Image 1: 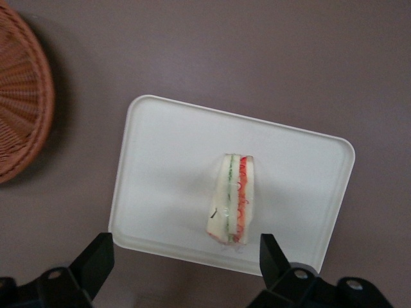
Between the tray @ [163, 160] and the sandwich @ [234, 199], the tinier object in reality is the sandwich.
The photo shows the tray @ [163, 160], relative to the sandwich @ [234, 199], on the left.
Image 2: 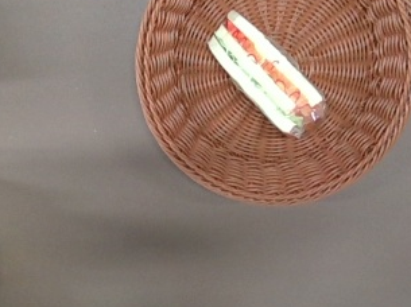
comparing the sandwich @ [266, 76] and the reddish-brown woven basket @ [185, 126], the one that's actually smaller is the sandwich.
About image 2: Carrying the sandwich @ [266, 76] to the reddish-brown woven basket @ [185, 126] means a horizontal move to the left in the frame.
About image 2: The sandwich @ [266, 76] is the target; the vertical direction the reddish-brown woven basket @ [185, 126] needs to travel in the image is up.
